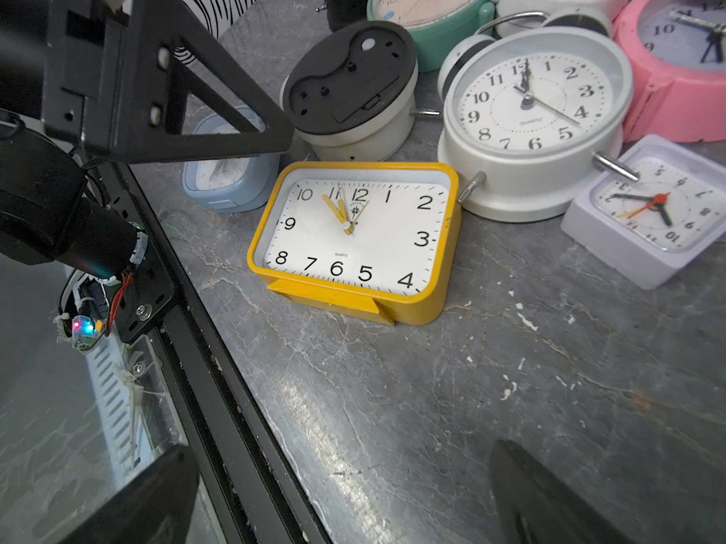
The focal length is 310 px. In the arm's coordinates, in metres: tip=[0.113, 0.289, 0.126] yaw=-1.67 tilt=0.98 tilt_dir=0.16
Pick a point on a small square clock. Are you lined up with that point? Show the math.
Small square clock: pixel (650, 223)
Going straight down, the gripper lands at: (411, 454)
Error right in the picture ≈ 0.143 m
Error up in the picture ≈ 0.106 m
Picture right, in the arm's axes = (cos(yaw), sin(yaw)) = (cos(-1.67), sin(-1.67)) = (-0.099, -0.995)
Picture up, in the arm's axes = (-sin(yaw), cos(yaw)) = (0.995, -0.099)
Move = error right × picture right + error up × picture up = 0.143 × (-0.099, -0.995) + 0.106 × (0.995, -0.099) = (0.091, -0.153) m
Target = tip + move = (0.113, 0.289) + (0.091, -0.153) = (0.204, 0.136) m
Length of the move = √(0.091² + (-0.153)²) = 0.178 m
Lined up (within 0.02 m)? 0.178 ≥ 0.02, so no
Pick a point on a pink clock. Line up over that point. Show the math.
Pink clock: pixel (715, 55)
Going straight down, the gripper lands at: (411, 454)
Error right in the picture ≈ 0.206 m
Error up in the picture ≈ 0.201 m
Picture right, in the arm's axes = (cos(yaw), sin(yaw)) = (cos(-1.67), sin(-1.67)) = (-0.099, -0.995)
Picture up, in the arm's axes = (-sin(yaw), cos(yaw)) = (0.995, -0.099)
Move = error right × picture right + error up × picture up = 0.206 × (-0.099, -0.995) + 0.201 × (0.995, -0.099) = (0.180, -0.225) m
Target = tip + move = (0.113, 0.289) + (0.180, -0.225) = (0.293, 0.064) m
Length of the move = √(0.180² + (-0.225)²) = 0.288 m
Lined up before the move (within 0.02 m)? 0.288 ≥ 0.02, so no
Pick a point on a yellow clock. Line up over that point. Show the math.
Yellow clock: pixel (357, 235)
Going straight down, the gripper lands at: (411, 454)
Error right in the picture ≈ -0.021 m
Error up in the picture ≈ 0.134 m
Picture right, in the arm's axes = (cos(yaw), sin(yaw)) = (cos(-1.67), sin(-1.67)) = (-0.099, -0.995)
Picture up, in the arm's axes = (-sin(yaw), cos(yaw)) = (0.995, -0.099)
Move = error right × picture right + error up × picture up = -0.021 × (-0.099, -0.995) + 0.134 × (0.995, -0.099) = (0.135, 0.008) m
Target = tip + move = (0.113, 0.289) + (0.135, 0.008) = (0.248, 0.297) m
Length of the move = √(0.135² + 0.008²) = 0.135 m
Lined up before the move (within 0.02 m)? 0.135 ≥ 0.02, so no
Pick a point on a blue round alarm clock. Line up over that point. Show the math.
Blue round alarm clock: pixel (229, 185)
Going straight down, the gripper lands at: (411, 454)
Error right in the picture ≈ -0.139 m
Error up in the picture ≈ 0.201 m
Picture right, in the arm's axes = (cos(yaw), sin(yaw)) = (cos(-1.67), sin(-1.67)) = (-0.099, -0.995)
Picture up, in the arm's axes = (-sin(yaw), cos(yaw)) = (0.995, -0.099)
Move = error right × picture right + error up × picture up = -0.139 × (-0.099, -0.995) + 0.201 × (0.995, -0.099) = (0.214, 0.118) m
Target = tip + move = (0.113, 0.289) + (0.214, 0.118) = (0.327, 0.407) m
Length of the move = √(0.214² + 0.118²) = 0.244 m
Lined up before the move (within 0.02 m)? 0.244 ≥ 0.02, so no
